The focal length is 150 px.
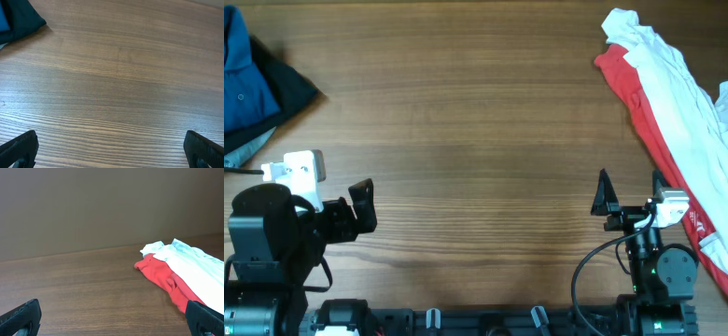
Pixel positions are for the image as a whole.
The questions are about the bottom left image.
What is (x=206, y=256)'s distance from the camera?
381mm

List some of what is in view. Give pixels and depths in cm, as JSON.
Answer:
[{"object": "red shirt", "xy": [161, 273], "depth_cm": 39.4}]

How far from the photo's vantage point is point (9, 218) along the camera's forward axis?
1.984ft

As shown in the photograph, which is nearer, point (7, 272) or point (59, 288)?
point (59, 288)

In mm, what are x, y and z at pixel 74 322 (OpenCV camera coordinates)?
(-80, 150, 325)

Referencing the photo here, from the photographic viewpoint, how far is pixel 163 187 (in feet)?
1.68

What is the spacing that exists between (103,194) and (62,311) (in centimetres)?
39.7

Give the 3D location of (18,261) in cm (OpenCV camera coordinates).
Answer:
(-40.6, 4.2, 67.0)

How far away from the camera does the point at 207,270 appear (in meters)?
0.34

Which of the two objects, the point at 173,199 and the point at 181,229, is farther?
the point at 181,229

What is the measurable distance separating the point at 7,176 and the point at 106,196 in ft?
1.15

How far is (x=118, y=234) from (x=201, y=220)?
12.41 inches

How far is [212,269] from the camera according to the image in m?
0.34

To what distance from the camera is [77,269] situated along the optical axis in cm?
52.2

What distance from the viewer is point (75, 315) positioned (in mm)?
340

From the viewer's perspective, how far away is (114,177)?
508 millimetres

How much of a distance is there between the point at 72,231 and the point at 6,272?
299 mm

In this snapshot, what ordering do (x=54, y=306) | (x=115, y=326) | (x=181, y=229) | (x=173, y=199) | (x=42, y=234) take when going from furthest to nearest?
1. (x=42, y=234)
2. (x=181, y=229)
3. (x=173, y=199)
4. (x=54, y=306)
5. (x=115, y=326)
